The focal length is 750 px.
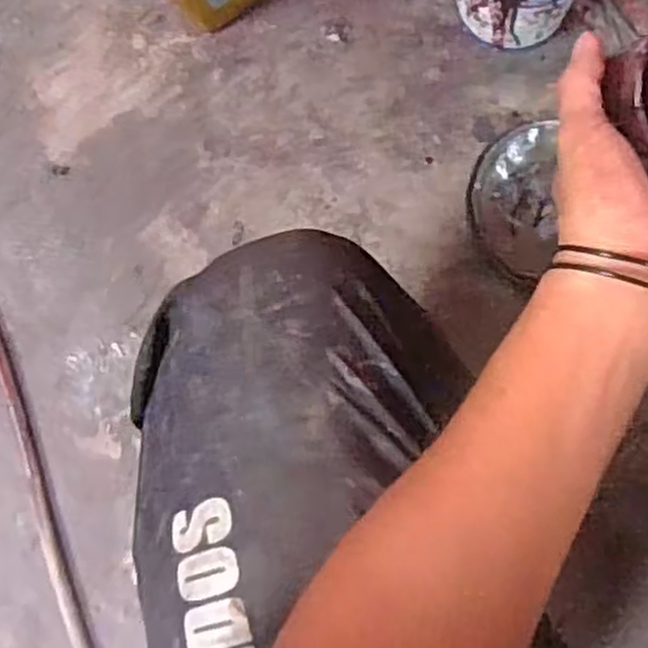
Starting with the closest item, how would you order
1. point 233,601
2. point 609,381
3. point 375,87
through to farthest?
1. point 609,381
2. point 233,601
3. point 375,87

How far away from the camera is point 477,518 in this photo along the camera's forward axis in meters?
0.309

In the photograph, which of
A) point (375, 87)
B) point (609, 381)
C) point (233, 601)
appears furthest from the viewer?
point (375, 87)

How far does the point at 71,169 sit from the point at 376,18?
31.3 centimetres

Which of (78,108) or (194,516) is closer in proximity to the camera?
(194,516)

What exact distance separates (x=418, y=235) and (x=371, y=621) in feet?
1.381

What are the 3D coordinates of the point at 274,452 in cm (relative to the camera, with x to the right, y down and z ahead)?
(-2.2, 5.8, 35.9)

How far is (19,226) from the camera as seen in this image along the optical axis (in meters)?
0.696

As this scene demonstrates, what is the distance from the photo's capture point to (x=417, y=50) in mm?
668

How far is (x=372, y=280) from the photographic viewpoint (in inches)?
15.98

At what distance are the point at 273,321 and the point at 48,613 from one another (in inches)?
18.40

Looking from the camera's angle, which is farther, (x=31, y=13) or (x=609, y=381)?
(x=31, y=13)

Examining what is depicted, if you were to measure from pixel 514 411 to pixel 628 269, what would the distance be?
0.275ft

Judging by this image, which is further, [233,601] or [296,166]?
[296,166]

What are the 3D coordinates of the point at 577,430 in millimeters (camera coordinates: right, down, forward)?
(106, 44, 314)

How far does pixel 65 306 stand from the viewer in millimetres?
702

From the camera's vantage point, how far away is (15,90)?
693 mm

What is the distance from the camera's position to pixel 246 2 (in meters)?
0.672

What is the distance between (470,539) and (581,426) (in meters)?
0.065

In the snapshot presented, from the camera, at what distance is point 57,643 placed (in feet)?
2.303

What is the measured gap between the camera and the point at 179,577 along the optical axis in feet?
1.201

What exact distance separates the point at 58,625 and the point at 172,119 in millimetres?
453

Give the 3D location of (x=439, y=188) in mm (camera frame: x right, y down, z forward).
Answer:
(105, -124, 666)
